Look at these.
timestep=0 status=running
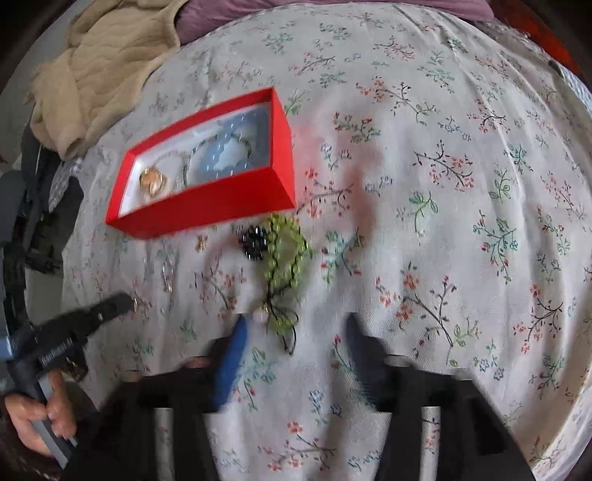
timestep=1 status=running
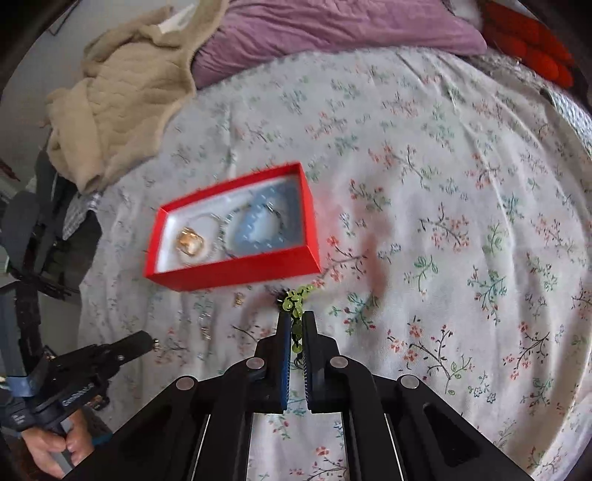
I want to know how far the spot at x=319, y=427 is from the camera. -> 15.8 cm
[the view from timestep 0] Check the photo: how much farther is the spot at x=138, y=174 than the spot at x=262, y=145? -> 4.3 cm
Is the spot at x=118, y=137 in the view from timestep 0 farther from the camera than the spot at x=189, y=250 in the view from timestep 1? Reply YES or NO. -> YES
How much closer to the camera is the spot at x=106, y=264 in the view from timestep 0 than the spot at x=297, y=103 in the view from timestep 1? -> 5.9 cm
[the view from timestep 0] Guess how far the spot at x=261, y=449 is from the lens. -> 13.2 cm
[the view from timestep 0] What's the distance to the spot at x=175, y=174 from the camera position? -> 17.6 cm
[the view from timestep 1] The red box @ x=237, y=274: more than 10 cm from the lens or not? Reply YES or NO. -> YES
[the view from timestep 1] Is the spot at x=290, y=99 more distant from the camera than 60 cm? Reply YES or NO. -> NO
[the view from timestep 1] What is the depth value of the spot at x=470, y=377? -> 13.1 cm
